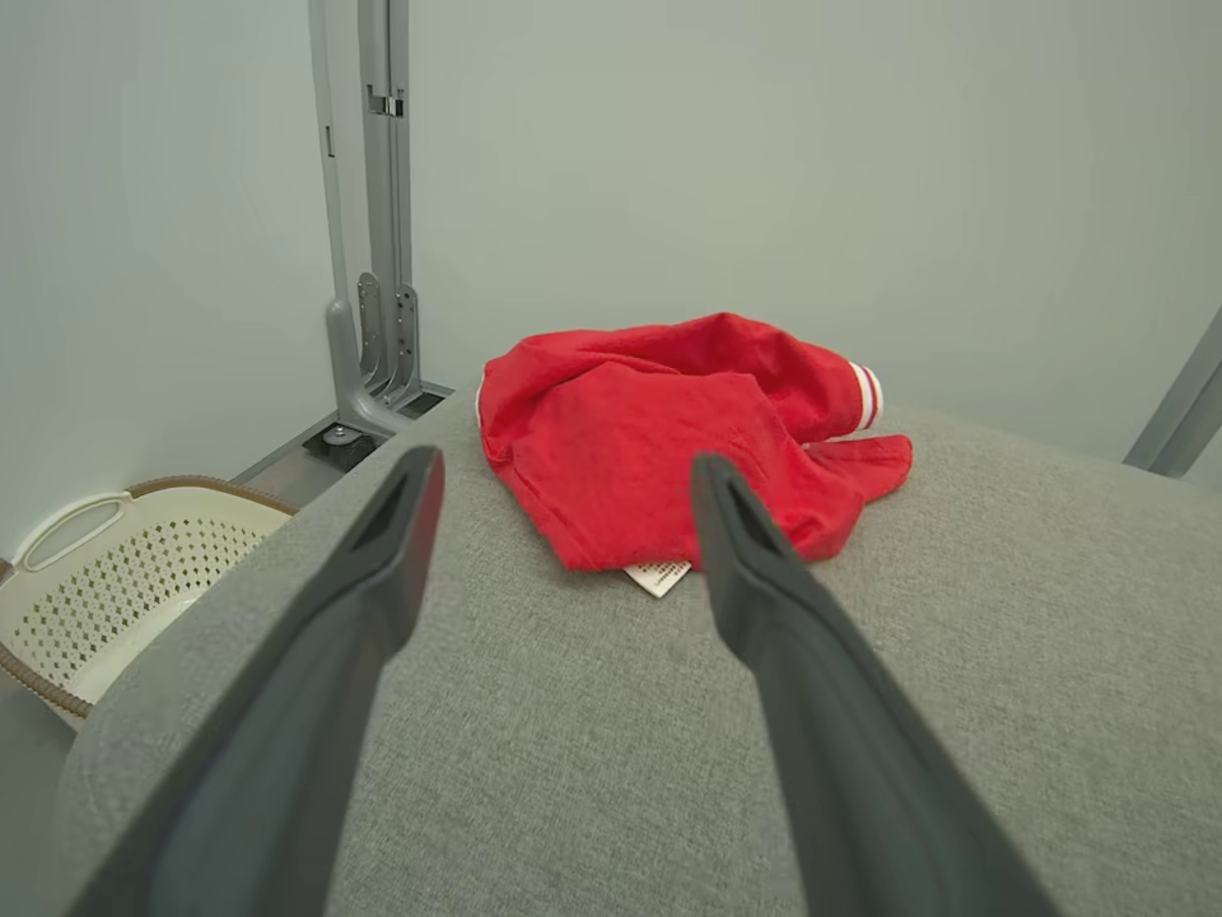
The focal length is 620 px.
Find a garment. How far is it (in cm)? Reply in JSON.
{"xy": [663, 432], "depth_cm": 28.3}
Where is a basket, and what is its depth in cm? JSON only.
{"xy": [115, 578], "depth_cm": 56.8}
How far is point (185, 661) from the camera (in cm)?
23.2
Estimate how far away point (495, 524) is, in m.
0.300
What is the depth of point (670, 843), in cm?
19.1
